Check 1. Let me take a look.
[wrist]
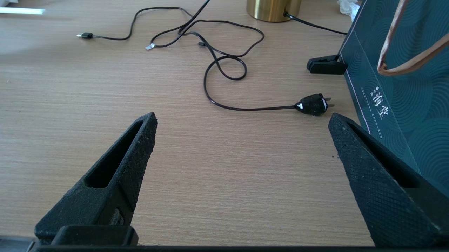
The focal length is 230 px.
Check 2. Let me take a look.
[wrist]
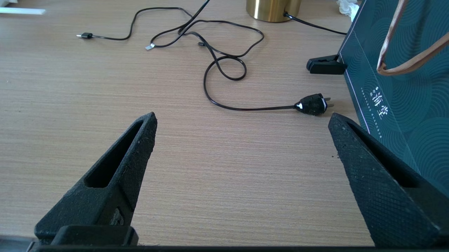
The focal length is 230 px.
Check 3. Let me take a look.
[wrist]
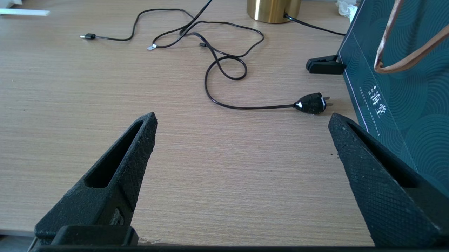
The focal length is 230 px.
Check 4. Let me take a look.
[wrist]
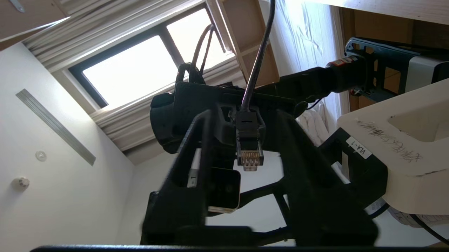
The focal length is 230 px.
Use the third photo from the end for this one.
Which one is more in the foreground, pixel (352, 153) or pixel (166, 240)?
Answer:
pixel (352, 153)
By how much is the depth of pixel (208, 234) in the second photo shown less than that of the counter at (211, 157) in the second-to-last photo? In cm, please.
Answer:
5.8
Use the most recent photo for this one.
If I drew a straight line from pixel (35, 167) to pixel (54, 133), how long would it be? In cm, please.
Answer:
52.9
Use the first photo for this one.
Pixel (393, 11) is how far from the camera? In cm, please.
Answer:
27.8
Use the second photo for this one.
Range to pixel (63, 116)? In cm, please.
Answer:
34.7
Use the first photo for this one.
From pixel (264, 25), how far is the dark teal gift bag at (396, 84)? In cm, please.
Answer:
30.0
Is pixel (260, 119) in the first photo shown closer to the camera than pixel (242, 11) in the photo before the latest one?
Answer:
yes
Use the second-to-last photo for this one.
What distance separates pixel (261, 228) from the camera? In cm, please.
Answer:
25.5
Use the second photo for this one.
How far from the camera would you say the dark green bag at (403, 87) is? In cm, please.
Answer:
25.7
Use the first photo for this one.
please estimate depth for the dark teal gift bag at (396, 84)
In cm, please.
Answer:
26.7
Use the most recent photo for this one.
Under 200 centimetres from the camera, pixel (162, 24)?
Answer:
no
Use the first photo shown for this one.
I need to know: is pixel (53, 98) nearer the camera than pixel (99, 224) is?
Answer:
no
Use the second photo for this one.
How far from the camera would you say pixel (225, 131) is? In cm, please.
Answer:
33.0
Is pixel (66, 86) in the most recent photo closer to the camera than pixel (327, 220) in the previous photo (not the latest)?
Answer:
no
